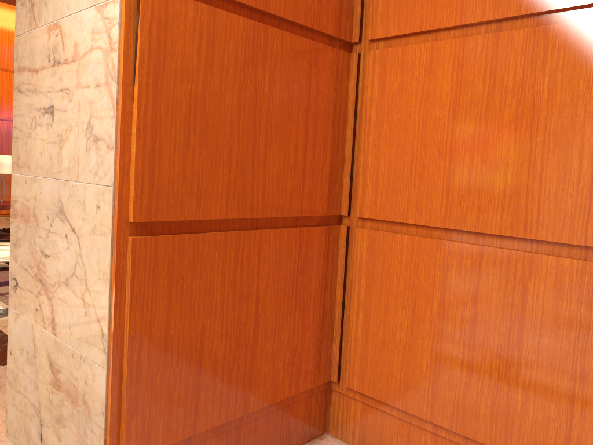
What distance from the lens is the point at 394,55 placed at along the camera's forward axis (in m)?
2.22

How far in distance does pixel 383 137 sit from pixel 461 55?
46cm

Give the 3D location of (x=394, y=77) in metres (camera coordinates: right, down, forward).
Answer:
(0.42, -0.54, 2.22)

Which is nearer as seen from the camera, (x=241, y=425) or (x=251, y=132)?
(x=251, y=132)

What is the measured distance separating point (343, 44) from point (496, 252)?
1.15m

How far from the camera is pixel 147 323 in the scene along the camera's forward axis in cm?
171

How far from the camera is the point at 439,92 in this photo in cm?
207

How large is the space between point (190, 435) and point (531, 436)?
1.23 m

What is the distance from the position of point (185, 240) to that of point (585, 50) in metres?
1.50

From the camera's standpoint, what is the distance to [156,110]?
1673 millimetres

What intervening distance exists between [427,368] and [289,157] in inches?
41.0

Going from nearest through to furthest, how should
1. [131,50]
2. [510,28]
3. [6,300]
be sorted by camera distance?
[131,50], [510,28], [6,300]

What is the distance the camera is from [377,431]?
2322 mm

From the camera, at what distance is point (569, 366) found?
1.75 meters

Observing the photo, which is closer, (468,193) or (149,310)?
(149,310)

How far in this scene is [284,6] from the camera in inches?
80.6

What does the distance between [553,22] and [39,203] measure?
2.05 meters

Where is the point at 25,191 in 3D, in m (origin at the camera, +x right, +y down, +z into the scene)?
(-1.14, -0.04, 2.16)

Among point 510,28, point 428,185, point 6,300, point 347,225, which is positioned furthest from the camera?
point 6,300

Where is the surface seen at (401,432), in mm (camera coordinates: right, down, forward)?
(458, 1004, 2235)

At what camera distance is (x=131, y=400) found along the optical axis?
169 cm

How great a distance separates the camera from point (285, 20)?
2.09 meters
